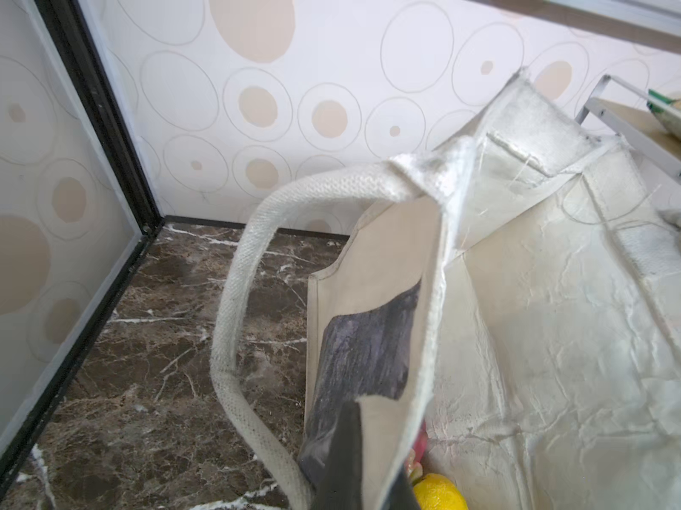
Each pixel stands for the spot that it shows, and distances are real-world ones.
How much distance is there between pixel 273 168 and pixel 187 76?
0.17m

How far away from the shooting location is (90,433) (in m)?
0.34

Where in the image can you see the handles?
(241, 309)

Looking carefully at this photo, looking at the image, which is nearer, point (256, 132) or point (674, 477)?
point (674, 477)

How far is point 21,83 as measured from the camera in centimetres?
35.2

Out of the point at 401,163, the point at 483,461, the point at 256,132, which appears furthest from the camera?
the point at 256,132

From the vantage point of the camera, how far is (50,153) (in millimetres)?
395

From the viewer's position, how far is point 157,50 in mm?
412

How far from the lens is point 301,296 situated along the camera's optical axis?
49.1 cm

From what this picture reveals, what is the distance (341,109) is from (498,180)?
1.123ft

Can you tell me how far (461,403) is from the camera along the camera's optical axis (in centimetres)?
29.7

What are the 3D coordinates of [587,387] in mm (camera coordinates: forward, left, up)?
(231, -214, -107)

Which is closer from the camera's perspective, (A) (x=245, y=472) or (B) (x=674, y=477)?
(B) (x=674, y=477)

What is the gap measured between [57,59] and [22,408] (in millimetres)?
405

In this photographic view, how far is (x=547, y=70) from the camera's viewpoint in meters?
0.41

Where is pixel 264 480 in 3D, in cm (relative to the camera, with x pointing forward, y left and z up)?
(32.6, 8.3, -23.5)

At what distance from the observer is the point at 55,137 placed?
0.40 metres

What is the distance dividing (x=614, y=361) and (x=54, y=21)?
668 mm
